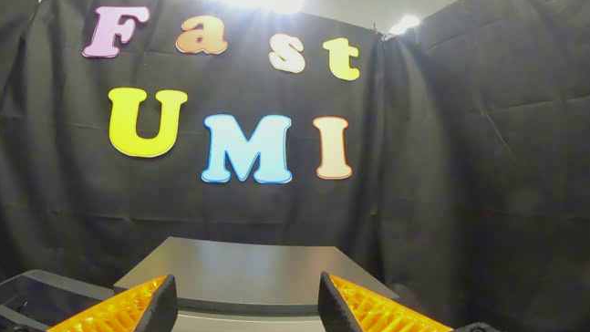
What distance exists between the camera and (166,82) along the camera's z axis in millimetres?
1117

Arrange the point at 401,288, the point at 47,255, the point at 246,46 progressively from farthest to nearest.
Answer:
the point at 246,46 > the point at 401,288 > the point at 47,255

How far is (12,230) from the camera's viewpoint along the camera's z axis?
2.244 ft

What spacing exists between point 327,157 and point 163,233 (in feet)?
2.474

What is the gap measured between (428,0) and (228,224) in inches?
125.01

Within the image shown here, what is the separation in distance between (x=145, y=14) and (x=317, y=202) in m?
1.241

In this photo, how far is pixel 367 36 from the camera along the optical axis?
58.87 inches

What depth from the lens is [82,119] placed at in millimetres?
938

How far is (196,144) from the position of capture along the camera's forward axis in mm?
1137

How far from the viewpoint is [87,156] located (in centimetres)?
93.8

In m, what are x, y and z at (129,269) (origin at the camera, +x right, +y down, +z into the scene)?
(-0.612, 0.457, 0.940)

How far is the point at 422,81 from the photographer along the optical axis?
1224 mm

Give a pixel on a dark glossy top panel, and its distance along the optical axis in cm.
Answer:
(26, 307), 42.8 cm

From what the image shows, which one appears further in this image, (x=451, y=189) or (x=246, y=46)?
(x=246, y=46)

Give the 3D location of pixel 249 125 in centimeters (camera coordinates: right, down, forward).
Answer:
(-18.3, -19.0, 119.6)

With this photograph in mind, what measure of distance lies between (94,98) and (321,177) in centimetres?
101.4

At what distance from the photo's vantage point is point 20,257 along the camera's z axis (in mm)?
687
